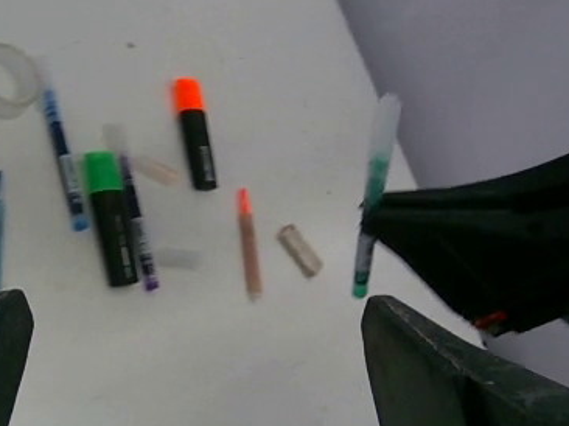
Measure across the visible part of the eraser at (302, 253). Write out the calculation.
Real span ≈ 5.8 cm
Endpoints: (282, 227), (317, 273)
Span in the image = √((317 − 282)² + (273 − 227)²) = 58 px
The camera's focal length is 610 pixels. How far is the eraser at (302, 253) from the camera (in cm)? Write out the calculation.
Distance = focal length × real span / span in the image = 610 × 5.8 / 58 = 61.0 cm
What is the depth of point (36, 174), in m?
0.448
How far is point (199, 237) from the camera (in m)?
0.533
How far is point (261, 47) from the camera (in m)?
0.677
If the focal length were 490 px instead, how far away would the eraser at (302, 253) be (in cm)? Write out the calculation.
Distance = focal length × real span / span in the image = 490 × 5.8 / 58 = 49.0 cm
